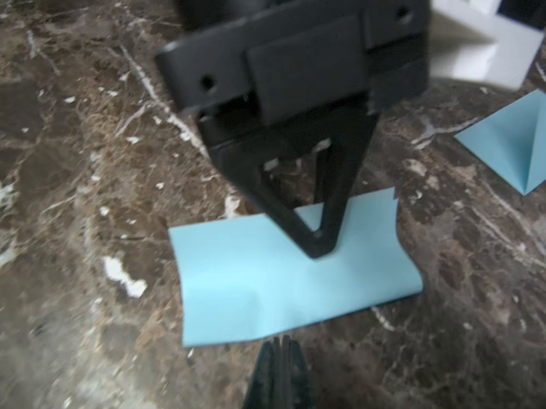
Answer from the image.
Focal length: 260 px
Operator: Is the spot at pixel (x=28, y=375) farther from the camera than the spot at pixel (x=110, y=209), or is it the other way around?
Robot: spot at pixel (x=110, y=209)
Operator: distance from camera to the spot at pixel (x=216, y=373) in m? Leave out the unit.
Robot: 0.121
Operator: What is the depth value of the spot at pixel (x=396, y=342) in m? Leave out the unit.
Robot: 0.130
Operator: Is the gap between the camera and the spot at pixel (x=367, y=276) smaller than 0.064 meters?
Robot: no
